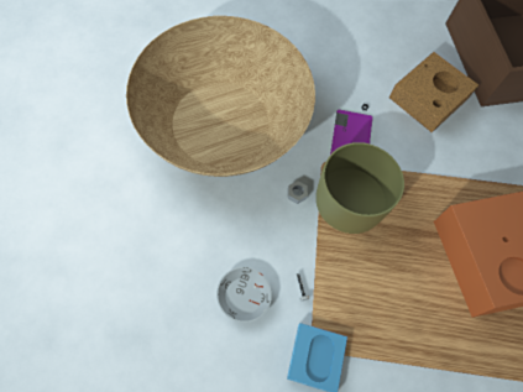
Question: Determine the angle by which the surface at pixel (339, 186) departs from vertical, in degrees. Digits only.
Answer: 90

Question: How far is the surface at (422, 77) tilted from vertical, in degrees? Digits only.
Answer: 90

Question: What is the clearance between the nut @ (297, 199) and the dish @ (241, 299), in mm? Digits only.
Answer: 113

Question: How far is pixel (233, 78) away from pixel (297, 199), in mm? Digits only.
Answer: 215

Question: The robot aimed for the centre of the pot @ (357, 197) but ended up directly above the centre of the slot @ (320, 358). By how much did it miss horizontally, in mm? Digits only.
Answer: 214

